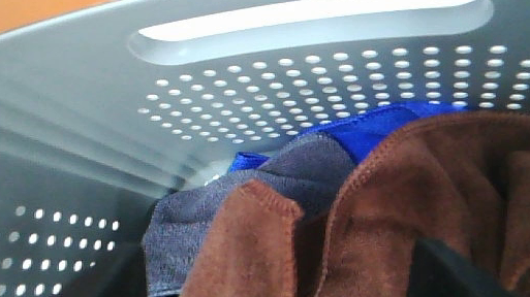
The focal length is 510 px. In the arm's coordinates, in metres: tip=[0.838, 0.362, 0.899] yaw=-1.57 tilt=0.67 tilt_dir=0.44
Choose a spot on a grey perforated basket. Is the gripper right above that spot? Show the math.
Grey perforated basket: at (82, 118)
Going straight down, the gripper lands at: (337, 275)
Gap right in the picture ≈ -0.105 m
Gap up in the picture ≈ 0.064 m
Picture right, in the arm's axes = (cos(yaw), sin(yaw)) = (cos(-1.57), sin(-1.57)) = (0.001, -1.000)
Picture up, in the arm's axes = (-sin(yaw), cos(yaw)) = (1.000, 0.001)
Move = gap right × picture right + gap up × picture up = -0.105 × (0.001, -1.000) + 0.064 × (1.000, 0.001) = (0.064, 0.105) m
Target = tip + move = (0.838, 0.362) + (0.064, 0.105) = (0.902, 0.467) m
Length of the move = √(0.064² + 0.105²) = 0.123 m
Lined up (within 0.02 m)? 0.123 ≥ 0.02, so no
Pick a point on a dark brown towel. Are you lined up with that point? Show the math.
Dark brown towel: at (503, 187)
Going straight down, the gripper lands at: (337, 275)
Gap right in the picture ≈ 0.062 m
Gap up in the picture ≈ 0.034 m
Picture right, in the arm's axes = (cos(yaw), sin(yaw)) = (cos(-1.57), sin(-1.57)) = (0.001, -1.000)
Picture up, in the arm's axes = (-sin(yaw), cos(yaw)) = (1.000, 0.001)
Move = gap right × picture right + gap up × picture up = 0.062 × (0.001, -1.000) + 0.034 × (1.000, 0.001) = (0.034, -0.062) m
Target = tip + move = (0.838, 0.362) + (0.034, -0.062) = (0.872, 0.300) m
Length of the move = √(0.034² + (-0.062)²) = 0.071 m
Lined up (within 0.02 m)? 0.071 ≥ 0.02, so no
